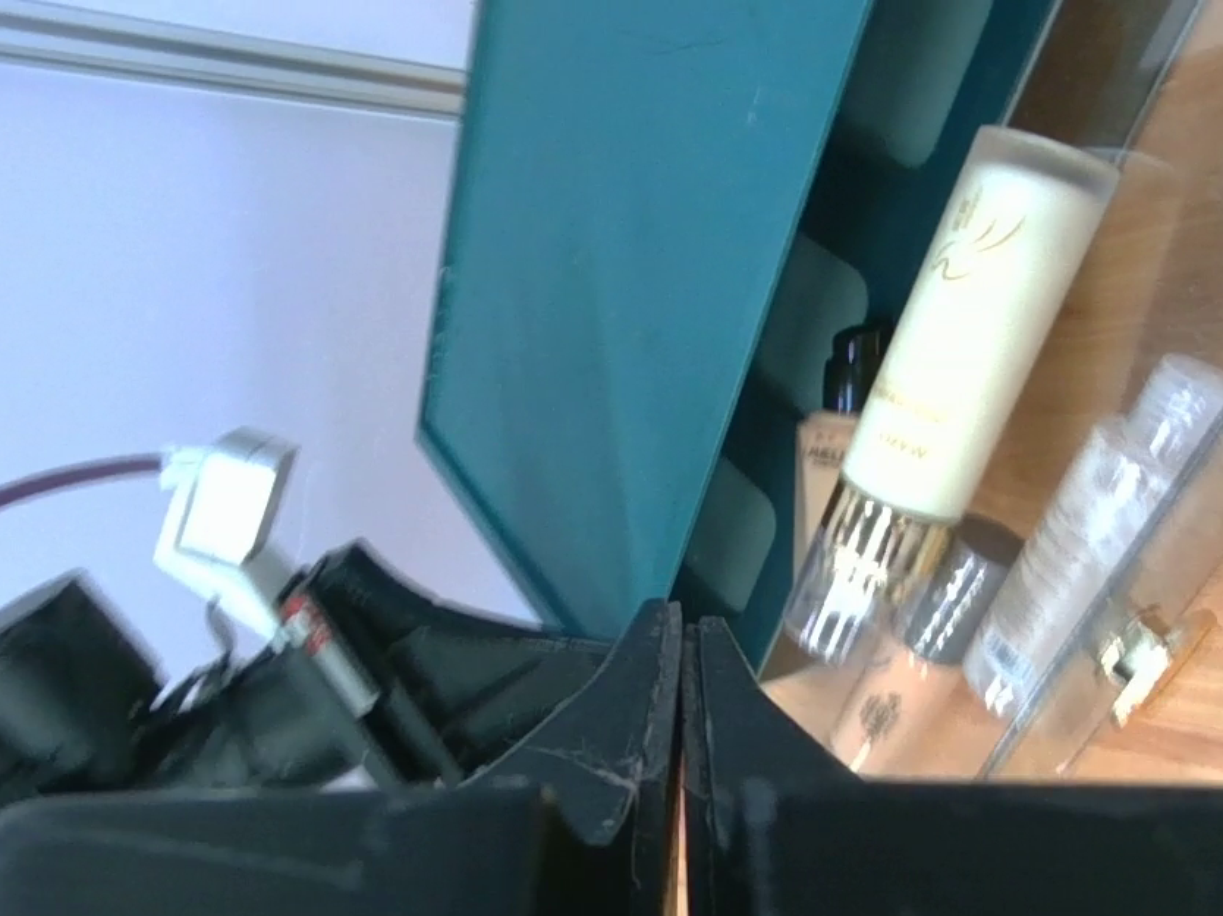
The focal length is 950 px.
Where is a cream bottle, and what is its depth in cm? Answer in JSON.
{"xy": [1036, 185], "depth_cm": 28.1}
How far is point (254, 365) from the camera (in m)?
0.718
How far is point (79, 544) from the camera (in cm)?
67.3
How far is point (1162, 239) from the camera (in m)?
0.357
